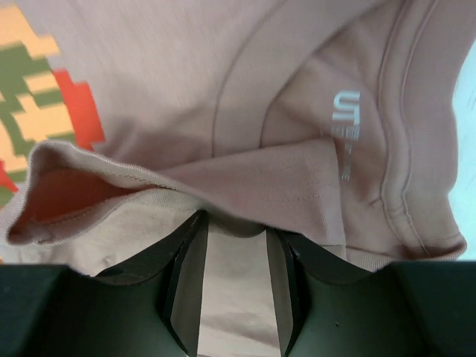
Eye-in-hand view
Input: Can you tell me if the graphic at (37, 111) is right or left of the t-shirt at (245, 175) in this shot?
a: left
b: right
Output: a
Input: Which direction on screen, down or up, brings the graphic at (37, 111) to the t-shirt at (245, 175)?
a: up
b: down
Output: b
